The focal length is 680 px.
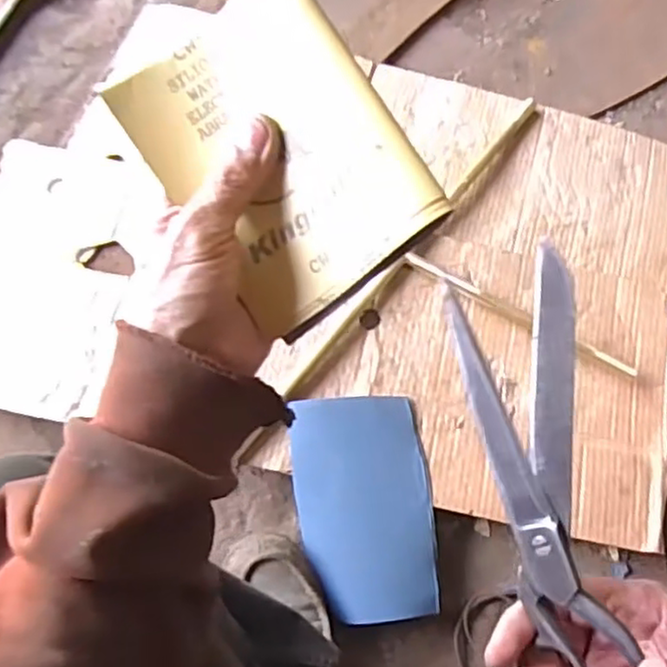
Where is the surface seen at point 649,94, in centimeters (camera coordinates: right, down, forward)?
(42.4, -31.7, 89.7)

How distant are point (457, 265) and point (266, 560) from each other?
0.390m

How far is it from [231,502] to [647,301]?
528mm

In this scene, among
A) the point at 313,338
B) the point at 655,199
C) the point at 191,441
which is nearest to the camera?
the point at 191,441

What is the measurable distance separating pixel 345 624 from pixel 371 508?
0.372ft

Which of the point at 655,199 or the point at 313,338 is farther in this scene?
the point at 655,199

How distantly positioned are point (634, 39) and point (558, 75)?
0.133 meters

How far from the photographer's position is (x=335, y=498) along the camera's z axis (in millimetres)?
681

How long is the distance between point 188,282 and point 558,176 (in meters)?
0.667

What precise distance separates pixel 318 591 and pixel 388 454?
0.149 metres

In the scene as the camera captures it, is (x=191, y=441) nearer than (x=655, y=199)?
Yes

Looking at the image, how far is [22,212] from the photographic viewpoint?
2.598 ft

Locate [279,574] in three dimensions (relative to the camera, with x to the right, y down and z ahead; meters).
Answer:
(-0.050, 0.232, 0.645)

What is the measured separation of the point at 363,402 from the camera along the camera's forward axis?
0.700m

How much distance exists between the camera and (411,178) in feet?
0.943

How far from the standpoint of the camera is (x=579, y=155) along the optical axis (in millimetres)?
854

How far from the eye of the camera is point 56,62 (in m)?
0.906

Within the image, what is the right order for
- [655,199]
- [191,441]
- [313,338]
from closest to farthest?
[191,441] < [313,338] < [655,199]

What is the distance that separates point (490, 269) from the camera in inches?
31.22

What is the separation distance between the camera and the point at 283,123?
0.314m

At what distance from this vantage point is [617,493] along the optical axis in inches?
27.32

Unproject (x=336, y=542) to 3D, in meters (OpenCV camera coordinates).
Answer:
(0.004, 0.210, 0.670)
